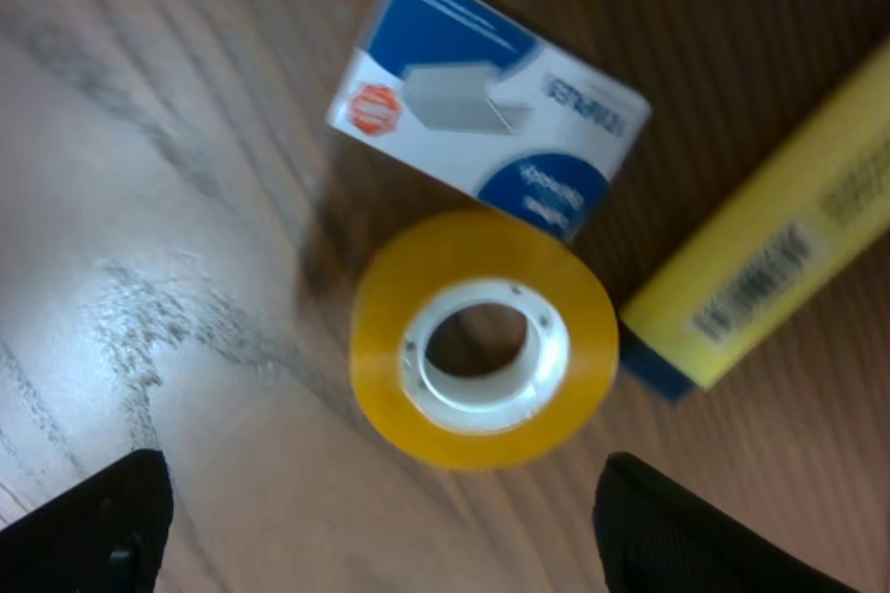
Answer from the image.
Operator: After rotating the image 180 degrees, would the yellowish tape roll at (x=483, y=421) be shown lower than the yellow highlighter at (x=834, y=188)?
Robot: no
Operator: If the yellowish tape roll at (x=483, y=421) stays put and the yellow highlighter at (x=834, y=188) is nudged so they touch, which way is the yellow highlighter at (x=834, y=188) nudged, right or left, as the camera sees it?
Robot: left
Operator: If this photo were flipped horizontally, left to right, would the yellowish tape roll at (x=483, y=421) be on the right or left side of the yellow highlighter at (x=834, y=188)?
Robot: right
Operator: A graduated filter darkens the photo progressively toward its top edge. Which of the yellow highlighter at (x=834, y=188) or the yellowish tape roll at (x=483, y=421) gets darkened more?
Robot: the yellow highlighter
